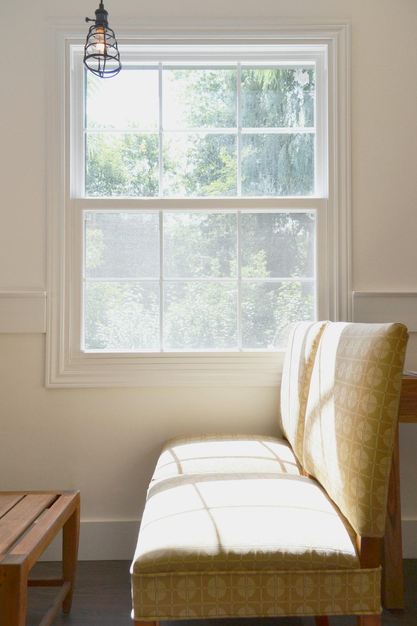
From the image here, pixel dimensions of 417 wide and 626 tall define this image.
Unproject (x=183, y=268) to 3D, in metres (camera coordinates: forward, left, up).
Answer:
(2.21, 0.12, 0.22)

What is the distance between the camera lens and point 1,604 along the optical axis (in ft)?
3.74

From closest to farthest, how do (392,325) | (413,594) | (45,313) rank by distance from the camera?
(392,325) → (413,594) → (45,313)

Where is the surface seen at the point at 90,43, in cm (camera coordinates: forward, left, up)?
(152, 40, 91)

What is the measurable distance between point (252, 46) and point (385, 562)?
7.71 ft

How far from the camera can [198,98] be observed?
7.40 ft

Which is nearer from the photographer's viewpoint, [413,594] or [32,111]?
[413,594]

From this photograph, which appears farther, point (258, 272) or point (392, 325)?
point (258, 272)

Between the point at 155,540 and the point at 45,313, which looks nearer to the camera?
the point at 155,540

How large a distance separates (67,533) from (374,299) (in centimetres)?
165

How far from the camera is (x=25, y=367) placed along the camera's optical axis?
2.13m

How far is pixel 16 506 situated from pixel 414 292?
1.90 meters

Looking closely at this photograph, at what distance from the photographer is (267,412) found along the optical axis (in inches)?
84.7

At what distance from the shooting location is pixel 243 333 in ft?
7.25

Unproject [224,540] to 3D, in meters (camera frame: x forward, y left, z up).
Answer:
(1.09, -0.04, -0.55)

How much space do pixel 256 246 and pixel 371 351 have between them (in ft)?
3.86

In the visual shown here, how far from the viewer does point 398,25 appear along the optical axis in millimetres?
2170

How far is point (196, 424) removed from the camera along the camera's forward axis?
7.05 feet

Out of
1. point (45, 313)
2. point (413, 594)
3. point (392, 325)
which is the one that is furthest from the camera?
point (45, 313)

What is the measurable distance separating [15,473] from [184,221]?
1447mm

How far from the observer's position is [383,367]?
3.59 ft

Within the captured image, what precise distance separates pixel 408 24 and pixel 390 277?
1.22 metres

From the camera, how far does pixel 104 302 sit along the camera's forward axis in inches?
86.5
